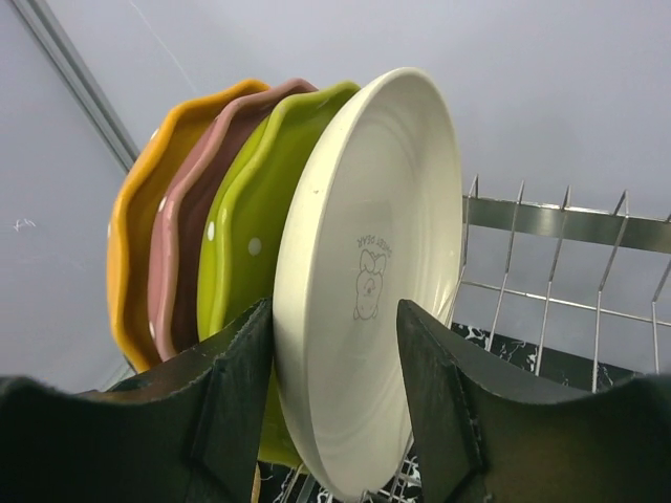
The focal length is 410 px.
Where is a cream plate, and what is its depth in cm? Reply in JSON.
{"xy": [367, 263], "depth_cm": 20.4}
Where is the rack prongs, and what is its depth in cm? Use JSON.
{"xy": [545, 220], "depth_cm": 28.7}
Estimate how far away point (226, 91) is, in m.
0.20
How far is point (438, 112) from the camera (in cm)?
22.9
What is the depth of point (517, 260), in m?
0.50
